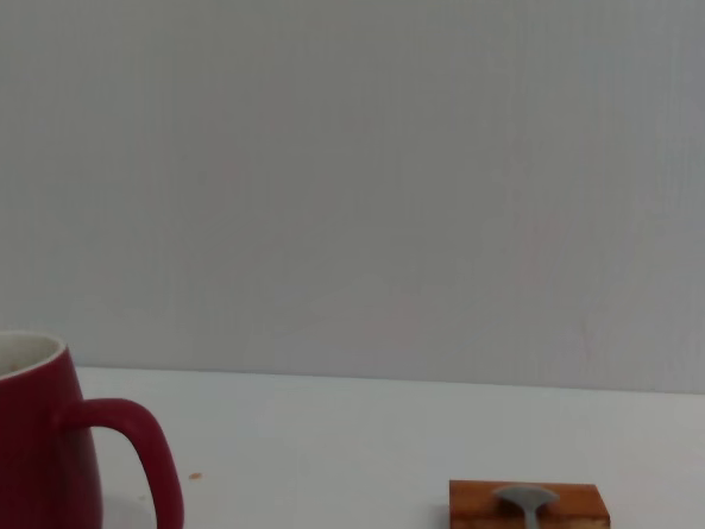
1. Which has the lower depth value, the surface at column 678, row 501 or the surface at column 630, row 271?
That's the surface at column 678, row 501.
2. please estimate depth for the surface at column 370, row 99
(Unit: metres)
Looks like 0.447 metres.
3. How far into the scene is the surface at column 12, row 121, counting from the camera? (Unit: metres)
0.499 metres from the camera.
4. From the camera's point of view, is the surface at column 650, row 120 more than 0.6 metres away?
No.
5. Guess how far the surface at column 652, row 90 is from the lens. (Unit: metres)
Roughly 0.416 metres.
